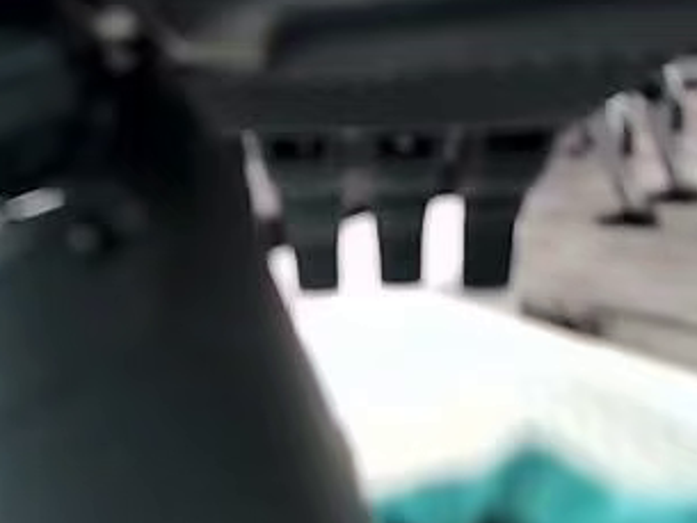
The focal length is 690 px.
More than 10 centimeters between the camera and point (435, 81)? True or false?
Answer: False
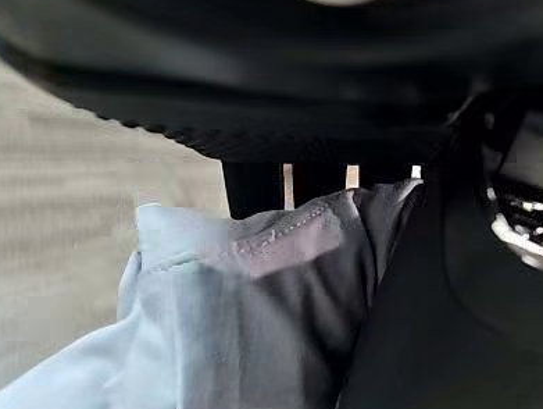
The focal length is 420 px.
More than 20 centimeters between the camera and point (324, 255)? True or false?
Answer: False
